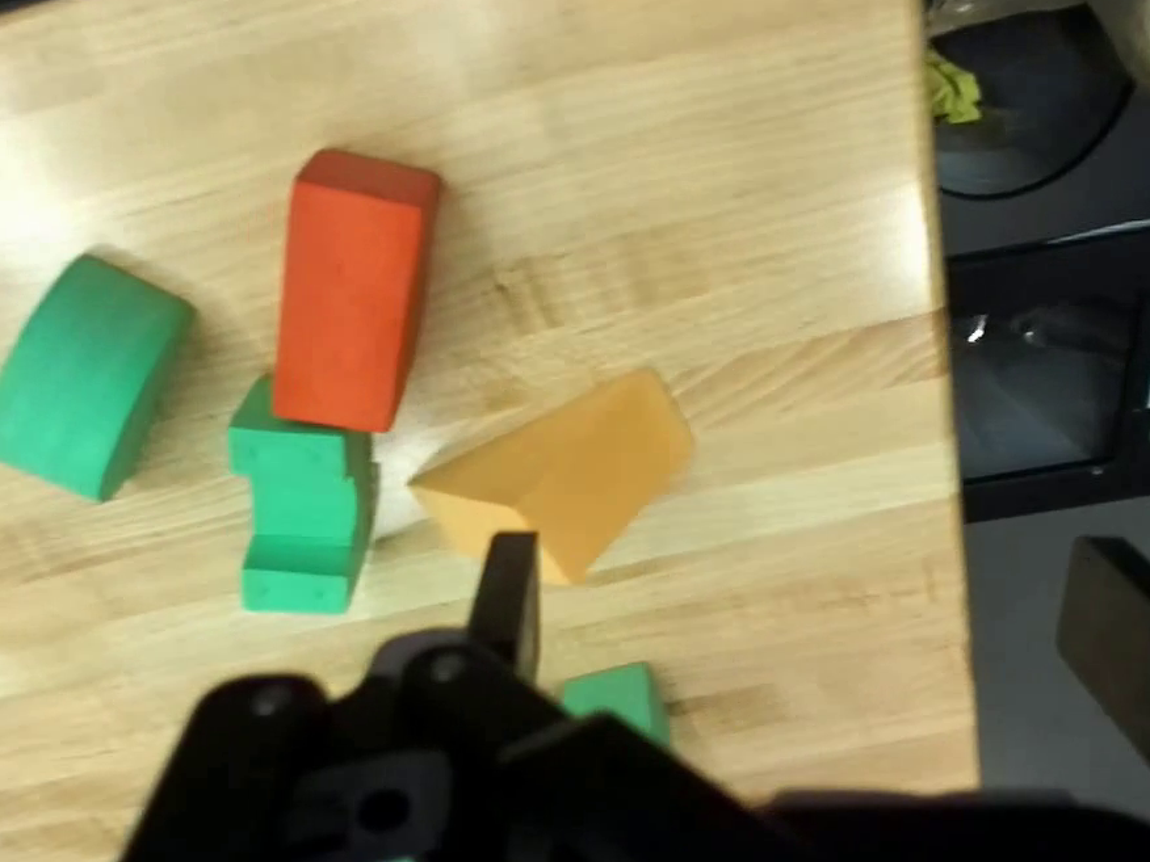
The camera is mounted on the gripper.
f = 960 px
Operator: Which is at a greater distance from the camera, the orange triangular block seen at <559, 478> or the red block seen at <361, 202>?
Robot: The orange triangular block is farther.
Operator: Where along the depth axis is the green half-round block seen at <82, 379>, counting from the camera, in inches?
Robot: Close to 11.5 in.
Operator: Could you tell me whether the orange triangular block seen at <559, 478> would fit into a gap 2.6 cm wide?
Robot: no
